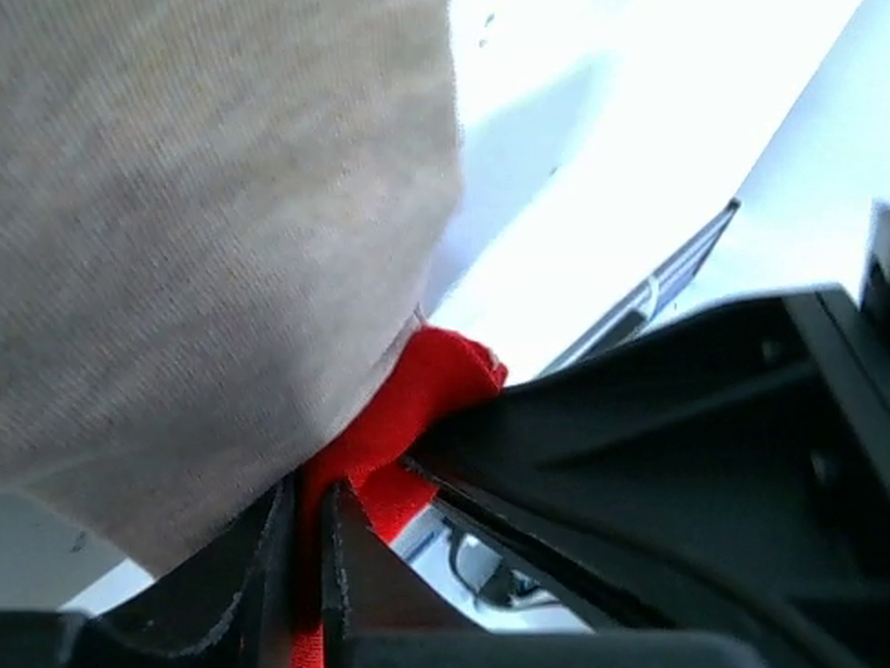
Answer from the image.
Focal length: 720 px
Prompt: what sideways move puts the gripper in line with the red-toed sock at column 445, row 373?
[A] 1.1 inches to the right [B] 1.1 inches to the left
Response: A

Prompt: Is the beige sock at column 101, row 218 within a radius of 7 inches around the gripper fingertips?
[A] Yes [B] No
Response: A

Prompt: What forward distance along the approach axis separates the fingertips from the red-toed sock at column 445, row 373? (in inches)
Response: 0.7 inches.

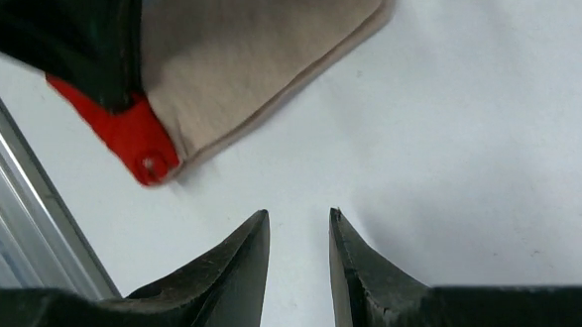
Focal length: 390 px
Prompt: what sideways move puts the gripper in line with the beige sock at column 265, row 10? (in inches)
Response: 0.7 inches to the left.

Prompt: What forward distance along the approach axis separates the fingertips from the beige sock at column 265, row 10?
[A] 17.0 inches [B] 8.1 inches [C] 3.9 inches
Response: C

